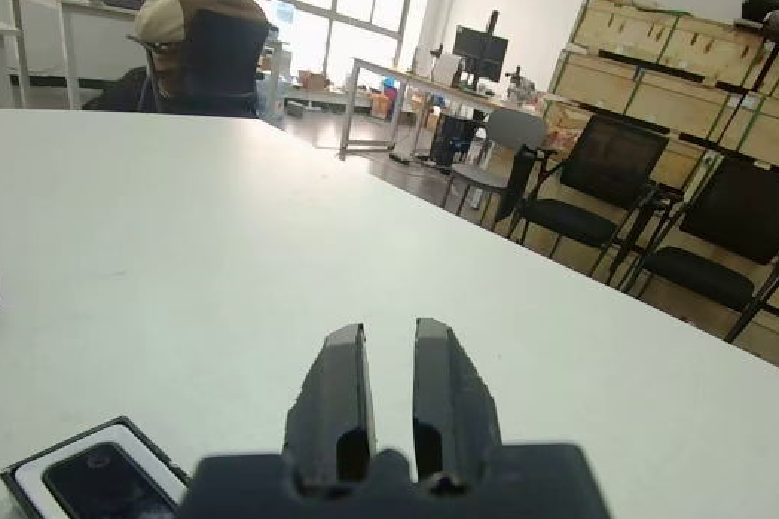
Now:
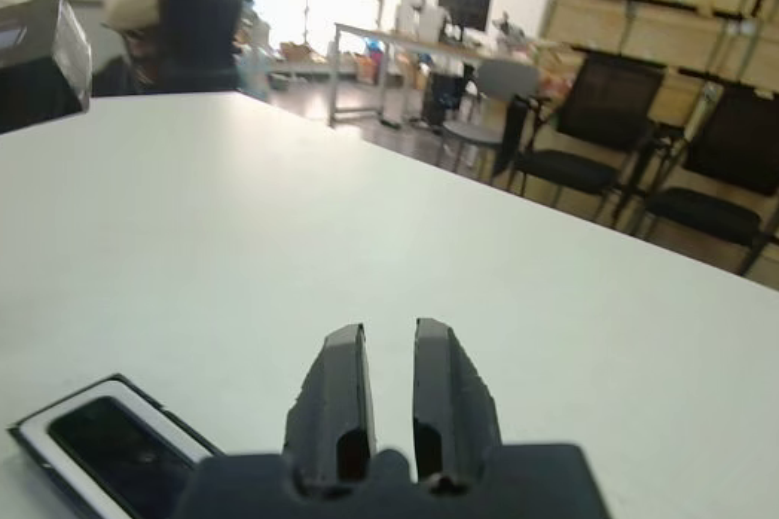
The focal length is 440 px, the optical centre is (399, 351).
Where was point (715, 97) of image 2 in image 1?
[715, 164]
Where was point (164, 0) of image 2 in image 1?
[190, 19]
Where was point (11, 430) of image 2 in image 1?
[5, 475]
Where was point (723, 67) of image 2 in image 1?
[723, 137]
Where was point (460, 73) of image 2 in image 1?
[470, 118]
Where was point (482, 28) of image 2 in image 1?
[495, 79]
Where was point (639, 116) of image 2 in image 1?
[641, 176]
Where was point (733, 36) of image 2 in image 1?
[735, 108]
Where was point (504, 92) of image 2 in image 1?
[513, 141]
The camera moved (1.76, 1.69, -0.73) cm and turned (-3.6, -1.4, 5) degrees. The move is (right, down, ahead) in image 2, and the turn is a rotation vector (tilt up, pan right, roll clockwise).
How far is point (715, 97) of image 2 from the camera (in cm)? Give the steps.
Match in image 1: (715, 164)
Lens distortion: small
With the camera's turn undone = (715, 164) rotated by (3.6, 1.4, -5) degrees = (722, 98)
Shift in x = 722 - 715 = 7 px, too small to triangulate
Depth by eye ≈ 216.8 cm
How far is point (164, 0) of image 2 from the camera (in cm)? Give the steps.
Match in image 1: (190, 19)
Lens distortion: small
With the camera's turn undone = (190, 19) rotated by (3.6, 1.4, -5) degrees = (163, -2)
Shift in y = -2 - 0 = -2 px, too small to triangulate
Depth by eye ≈ 180.9 cm
